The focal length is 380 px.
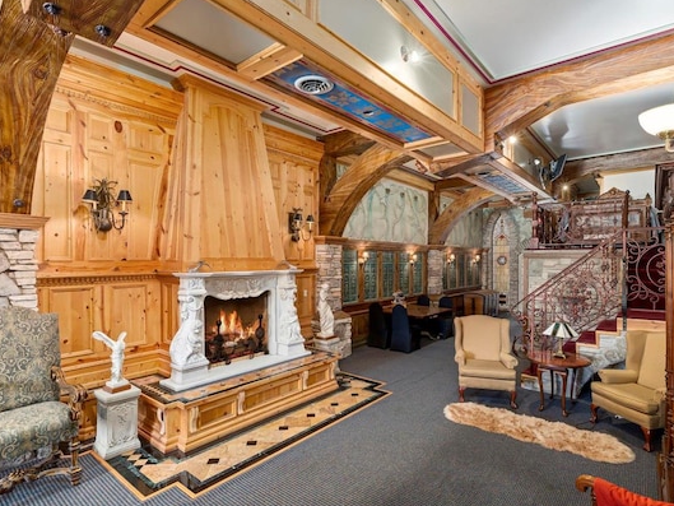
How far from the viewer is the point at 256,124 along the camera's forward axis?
527cm

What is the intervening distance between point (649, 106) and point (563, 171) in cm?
316

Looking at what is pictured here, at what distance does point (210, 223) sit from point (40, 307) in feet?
6.13

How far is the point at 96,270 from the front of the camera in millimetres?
4300

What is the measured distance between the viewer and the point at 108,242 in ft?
14.5

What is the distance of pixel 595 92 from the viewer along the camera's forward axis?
11.6 feet

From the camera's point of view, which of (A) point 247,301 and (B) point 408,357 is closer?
(A) point 247,301

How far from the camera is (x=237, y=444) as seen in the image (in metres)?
3.99

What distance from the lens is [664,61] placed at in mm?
3132

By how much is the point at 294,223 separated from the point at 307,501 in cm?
420

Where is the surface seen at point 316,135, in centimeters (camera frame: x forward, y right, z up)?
(667, -34, 205)

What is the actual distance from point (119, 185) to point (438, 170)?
3771 mm

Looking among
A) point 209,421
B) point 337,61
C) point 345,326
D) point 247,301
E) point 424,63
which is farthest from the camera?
point 345,326

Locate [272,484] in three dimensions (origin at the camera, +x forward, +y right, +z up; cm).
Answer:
(327, -55, -197)

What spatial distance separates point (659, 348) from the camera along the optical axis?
412 cm

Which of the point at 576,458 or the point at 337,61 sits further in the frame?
the point at 576,458

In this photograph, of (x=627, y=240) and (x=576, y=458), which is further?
(x=627, y=240)

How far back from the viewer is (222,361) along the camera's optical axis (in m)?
4.94

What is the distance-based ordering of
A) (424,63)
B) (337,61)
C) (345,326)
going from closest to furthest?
(337,61) → (424,63) → (345,326)

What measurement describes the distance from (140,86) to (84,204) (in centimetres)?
148

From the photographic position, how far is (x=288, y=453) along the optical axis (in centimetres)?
379

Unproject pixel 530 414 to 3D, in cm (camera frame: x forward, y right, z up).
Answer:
(453, 235, -196)

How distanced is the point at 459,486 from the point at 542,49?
154 inches
